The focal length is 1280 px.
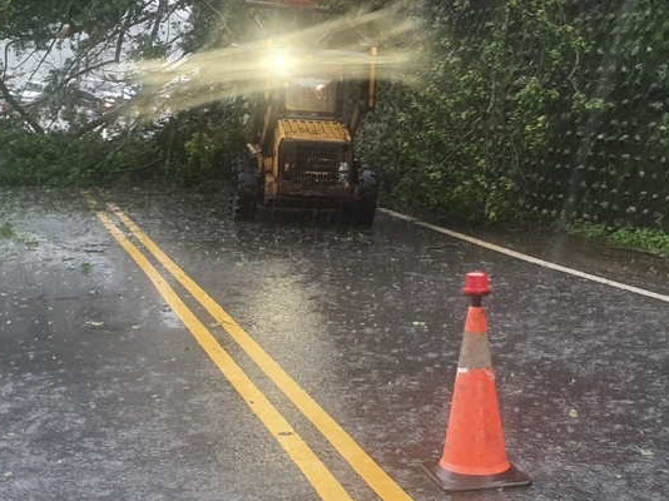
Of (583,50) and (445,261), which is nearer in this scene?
(445,261)

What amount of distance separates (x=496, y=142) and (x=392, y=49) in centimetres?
238

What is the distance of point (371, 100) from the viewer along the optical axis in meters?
15.4

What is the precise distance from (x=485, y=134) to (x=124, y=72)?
25.0ft

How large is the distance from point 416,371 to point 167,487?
100 inches

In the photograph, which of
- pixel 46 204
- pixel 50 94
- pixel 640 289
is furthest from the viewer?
pixel 50 94

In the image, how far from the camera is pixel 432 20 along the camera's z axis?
1826cm

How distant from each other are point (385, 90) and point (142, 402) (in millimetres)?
10671

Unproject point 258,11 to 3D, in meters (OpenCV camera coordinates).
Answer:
(-0.98, -3.10, 16.69)

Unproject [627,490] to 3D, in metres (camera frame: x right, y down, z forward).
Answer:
(1.27, 1.04, 5.55)

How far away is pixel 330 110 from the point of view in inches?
613

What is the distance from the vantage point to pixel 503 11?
1644 centimetres

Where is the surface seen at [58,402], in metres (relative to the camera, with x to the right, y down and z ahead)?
(-1.50, 0.83, 7.17)

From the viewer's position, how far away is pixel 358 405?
23.1ft

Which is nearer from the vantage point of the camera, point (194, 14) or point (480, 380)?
point (480, 380)

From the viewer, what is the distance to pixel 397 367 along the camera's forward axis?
7963mm

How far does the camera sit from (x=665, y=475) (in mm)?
5745

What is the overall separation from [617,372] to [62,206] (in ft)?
37.1

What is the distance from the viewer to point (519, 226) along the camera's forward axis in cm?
1614

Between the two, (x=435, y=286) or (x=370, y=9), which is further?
(x=370, y=9)

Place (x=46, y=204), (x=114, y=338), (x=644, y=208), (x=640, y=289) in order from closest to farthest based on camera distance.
(x=114, y=338) < (x=640, y=289) < (x=644, y=208) < (x=46, y=204)

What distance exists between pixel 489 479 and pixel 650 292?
5698mm

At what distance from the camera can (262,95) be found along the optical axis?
52.0ft
